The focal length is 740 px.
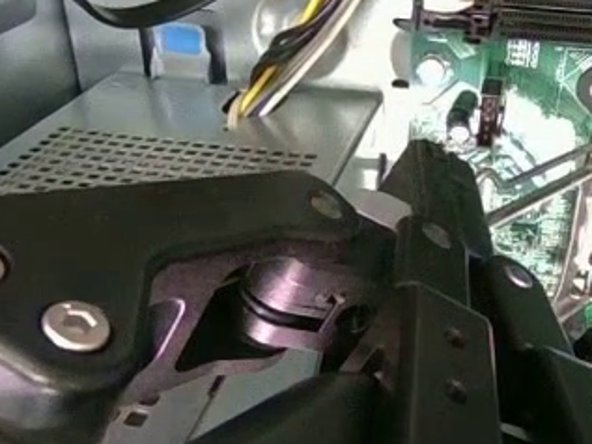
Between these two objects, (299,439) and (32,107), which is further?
(32,107)

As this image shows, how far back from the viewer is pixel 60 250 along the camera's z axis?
8.1cm

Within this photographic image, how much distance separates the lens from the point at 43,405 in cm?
6.8

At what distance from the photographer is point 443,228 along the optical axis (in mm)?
129

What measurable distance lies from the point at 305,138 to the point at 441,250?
0.082 meters

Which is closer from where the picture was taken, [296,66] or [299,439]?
[299,439]

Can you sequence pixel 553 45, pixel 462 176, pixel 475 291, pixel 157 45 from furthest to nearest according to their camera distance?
pixel 157 45, pixel 553 45, pixel 462 176, pixel 475 291

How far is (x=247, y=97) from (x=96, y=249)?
12.5cm

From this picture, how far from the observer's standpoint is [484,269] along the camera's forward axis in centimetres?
12.4

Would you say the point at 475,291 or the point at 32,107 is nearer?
the point at 475,291

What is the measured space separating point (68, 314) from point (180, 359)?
1.32 inches

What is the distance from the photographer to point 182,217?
9.5cm

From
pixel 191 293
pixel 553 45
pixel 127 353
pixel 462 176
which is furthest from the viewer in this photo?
pixel 553 45

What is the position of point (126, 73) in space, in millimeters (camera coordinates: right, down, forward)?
(-52, -46, 238)

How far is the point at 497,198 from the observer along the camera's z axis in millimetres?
209

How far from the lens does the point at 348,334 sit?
11.6 cm

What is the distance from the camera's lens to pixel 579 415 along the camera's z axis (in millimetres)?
86

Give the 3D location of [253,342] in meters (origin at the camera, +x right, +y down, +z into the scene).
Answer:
(-0.006, 0.018, 0.114)

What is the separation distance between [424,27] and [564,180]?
0.191 feet

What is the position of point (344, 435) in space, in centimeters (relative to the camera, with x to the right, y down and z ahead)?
(0.5, 2.3, 7.8)

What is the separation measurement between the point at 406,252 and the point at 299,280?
0.017 m

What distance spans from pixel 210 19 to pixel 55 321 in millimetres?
165

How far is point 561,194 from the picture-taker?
7.89 inches
